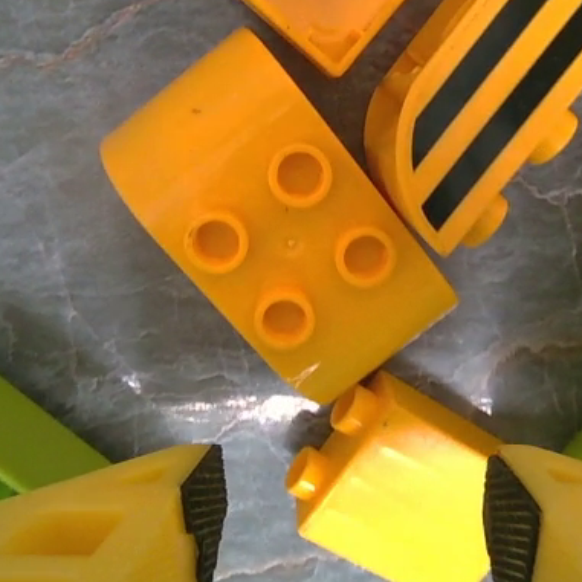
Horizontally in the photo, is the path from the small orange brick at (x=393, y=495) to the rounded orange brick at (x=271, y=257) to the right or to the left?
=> left
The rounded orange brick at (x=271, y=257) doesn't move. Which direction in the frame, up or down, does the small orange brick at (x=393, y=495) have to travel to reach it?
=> up
